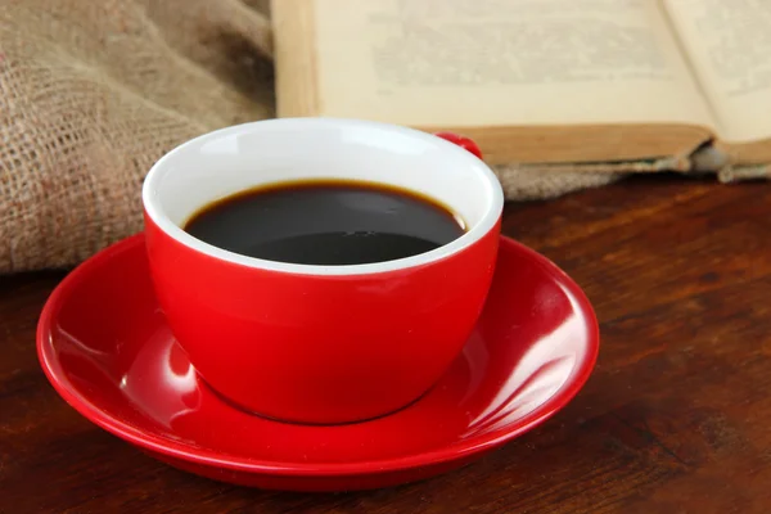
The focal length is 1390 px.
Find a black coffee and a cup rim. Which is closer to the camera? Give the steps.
Black coffee: pixel (327, 222), depth ≈ 40.0 cm
Cup rim: pixel (324, 269), depth ≈ 34.1 cm
Depths: 34.1 < 40.0
Answer: cup rim
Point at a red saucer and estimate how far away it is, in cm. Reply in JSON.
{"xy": [261, 451], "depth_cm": 36.4}
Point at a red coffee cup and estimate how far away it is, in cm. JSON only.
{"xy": [320, 306], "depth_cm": 34.4}
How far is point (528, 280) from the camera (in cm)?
42.8
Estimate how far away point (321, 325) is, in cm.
34.7
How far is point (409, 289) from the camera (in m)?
0.349
